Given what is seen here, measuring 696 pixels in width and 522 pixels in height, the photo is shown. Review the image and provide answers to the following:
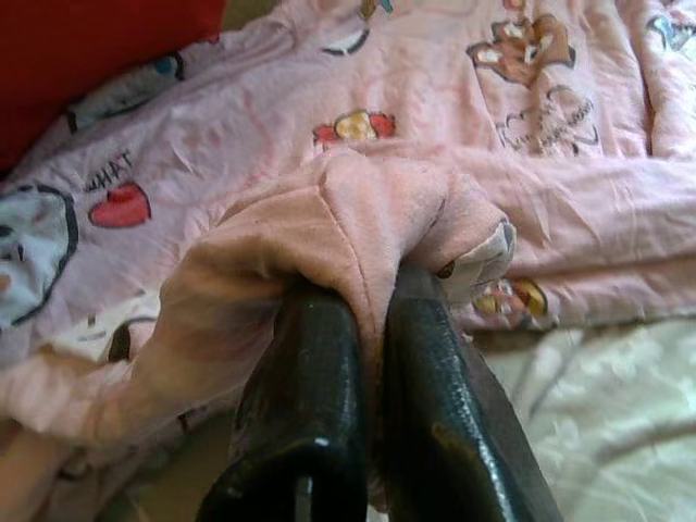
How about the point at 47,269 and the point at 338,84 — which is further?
the point at 338,84

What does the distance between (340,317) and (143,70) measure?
0.738m

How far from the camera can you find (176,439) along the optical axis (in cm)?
34.0

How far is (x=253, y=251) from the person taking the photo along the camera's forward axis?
0.084 metres

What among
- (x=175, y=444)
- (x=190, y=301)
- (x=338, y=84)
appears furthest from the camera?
(x=338, y=84)

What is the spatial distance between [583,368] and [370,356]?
37.8 cm

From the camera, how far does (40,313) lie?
16.32 inches

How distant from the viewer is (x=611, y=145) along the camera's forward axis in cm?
51.4

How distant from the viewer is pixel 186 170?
0.519 m

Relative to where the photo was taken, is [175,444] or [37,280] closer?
[175,444]

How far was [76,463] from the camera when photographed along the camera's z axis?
29.5cm

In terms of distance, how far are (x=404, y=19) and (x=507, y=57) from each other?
19.0 cm

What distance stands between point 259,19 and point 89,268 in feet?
1.728

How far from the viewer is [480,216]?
0.102 metres

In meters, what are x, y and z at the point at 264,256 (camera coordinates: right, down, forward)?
(-0.015, 0.000, 0.081)

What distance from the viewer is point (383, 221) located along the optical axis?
7.7 cm

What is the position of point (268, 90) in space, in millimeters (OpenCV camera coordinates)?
(-102, -226, 583)

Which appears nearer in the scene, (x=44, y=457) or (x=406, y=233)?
(x=406, y=233)

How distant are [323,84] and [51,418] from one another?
50.9cm

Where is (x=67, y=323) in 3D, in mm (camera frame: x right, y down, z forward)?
(-261, 63, 408)

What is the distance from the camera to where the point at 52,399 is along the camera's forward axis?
268 millimetres

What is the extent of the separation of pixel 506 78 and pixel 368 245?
66.4 cm

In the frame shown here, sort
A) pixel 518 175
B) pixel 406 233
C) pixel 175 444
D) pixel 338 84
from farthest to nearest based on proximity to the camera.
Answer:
pixel 338 84
pixel 518 175
pixel 175 444
pixel 406 233
